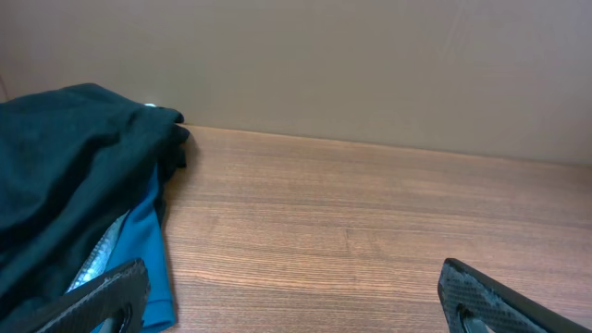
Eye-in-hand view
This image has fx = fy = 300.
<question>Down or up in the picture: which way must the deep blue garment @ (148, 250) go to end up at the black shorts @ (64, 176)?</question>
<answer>Up.</answer>
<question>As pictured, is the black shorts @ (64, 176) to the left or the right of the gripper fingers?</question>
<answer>Left.</answer>
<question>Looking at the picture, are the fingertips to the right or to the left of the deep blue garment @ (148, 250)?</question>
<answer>Right.</answer>
